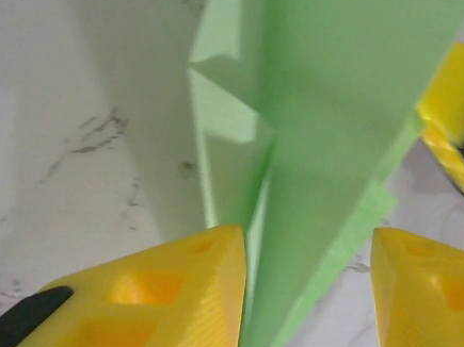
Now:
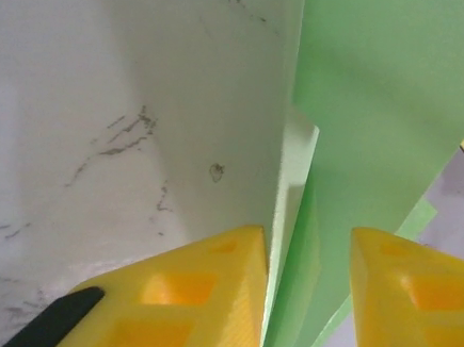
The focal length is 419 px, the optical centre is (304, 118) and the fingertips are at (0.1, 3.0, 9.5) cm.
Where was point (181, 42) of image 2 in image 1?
[149, 47]
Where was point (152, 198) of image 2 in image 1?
[123, 194]
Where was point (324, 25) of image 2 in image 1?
[279, 29]
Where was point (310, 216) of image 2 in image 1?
[277, 213]
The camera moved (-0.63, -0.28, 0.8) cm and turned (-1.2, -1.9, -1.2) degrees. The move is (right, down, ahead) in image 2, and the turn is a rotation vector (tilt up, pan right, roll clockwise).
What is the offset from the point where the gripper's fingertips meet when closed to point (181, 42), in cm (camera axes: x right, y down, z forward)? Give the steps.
Same point in image 1: (149, 47)
Lens distortion: small, but there's too little parallax to triangulate reliably
Depth: about 9.4 cm
Right of the camera = (x - centre x) * depth / focal length = (181 - 304) * 9.4 / 419 = -2.8 cm
Down from the camera = (y - centre y) * depth / focal length = (42 - 118) * 9.4 / 419 = -1.7 cm
Offset = (right, down, depth) - fingertips = (-2.8, -1.7, 9.4) - (0.1, 3.0, 9.5) = (-2.9, -4.7, -0.1) cm
Would closing now pinch that exact spot? no
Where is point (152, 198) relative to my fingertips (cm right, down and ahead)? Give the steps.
Same point in image 1: (123, 194)
Lens distortion: small
Corrected for the turn = (123, 194) rotated by (1.2, 1.9, 1.2) degrees = (138, 180)
Shift in y = 180 - 198 = -18 px
Pixels from centre = 180 - 118 = 62 px
Depth = (focal length * move down - pixels from centre * move ahead) / shift = (419 * (-0.28) - 62 * 0.8) / (-18) = (-117.32 - 49.6) / (-18) = -166.92 / (-18) = 9.3 cm
Right of the camera = (x - centre x) * depth / focal length = (152 - 304) * 9.3 / 419 = -3.4 cm
Down from the camera = (y - centre y) * depth / focal length = (198 - 118) * 9.3 / 419 = 1.8 cm
Offset = (right, down, depth) - fingertips = (-3.4, 1.8, 9.3) - (0.1, 3.0, 9.5) = (-3.5, -1.2, -0.2) cm
Would closing now pinch that exact spot? maybe
